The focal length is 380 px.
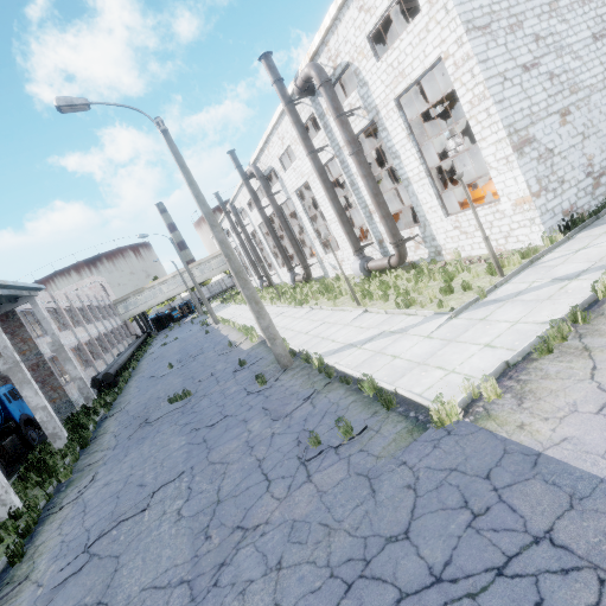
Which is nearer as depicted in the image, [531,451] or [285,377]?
[531,451]

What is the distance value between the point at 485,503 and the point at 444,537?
633mm

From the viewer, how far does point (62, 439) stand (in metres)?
18.3

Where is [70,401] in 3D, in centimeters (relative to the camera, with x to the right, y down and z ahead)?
(-1478, 621, 2518)

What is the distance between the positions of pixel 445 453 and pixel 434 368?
8.87 ft

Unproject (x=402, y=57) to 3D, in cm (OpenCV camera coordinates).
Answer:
(359, -882, 1308)

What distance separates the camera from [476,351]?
7782 mm

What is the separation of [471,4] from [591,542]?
13514mm

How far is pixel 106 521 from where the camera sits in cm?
893

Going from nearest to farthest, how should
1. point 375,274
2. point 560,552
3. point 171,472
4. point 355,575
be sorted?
1. point 560,552
2. point 355,575
3. point 171,472
4. point 375,274

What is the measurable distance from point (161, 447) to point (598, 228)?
14.6 metres

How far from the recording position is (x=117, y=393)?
81.0ft

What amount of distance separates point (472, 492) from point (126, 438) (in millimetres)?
13266

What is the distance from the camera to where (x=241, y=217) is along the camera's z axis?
44463 millimetres

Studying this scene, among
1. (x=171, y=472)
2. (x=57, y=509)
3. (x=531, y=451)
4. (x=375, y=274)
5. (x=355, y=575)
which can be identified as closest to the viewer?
(x=355, y=575)

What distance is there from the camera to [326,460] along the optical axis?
22.4 feet

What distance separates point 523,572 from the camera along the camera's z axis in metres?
3.59

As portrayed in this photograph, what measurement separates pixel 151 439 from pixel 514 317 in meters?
11.5

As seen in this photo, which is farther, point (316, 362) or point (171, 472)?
point (316, 362)

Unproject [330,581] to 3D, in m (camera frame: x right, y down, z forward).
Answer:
(0.33, 3.22, 4.55)

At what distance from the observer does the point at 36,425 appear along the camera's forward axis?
21814mm

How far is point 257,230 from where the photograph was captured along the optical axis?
4096 cm

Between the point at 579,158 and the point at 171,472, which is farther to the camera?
the point at 579,158
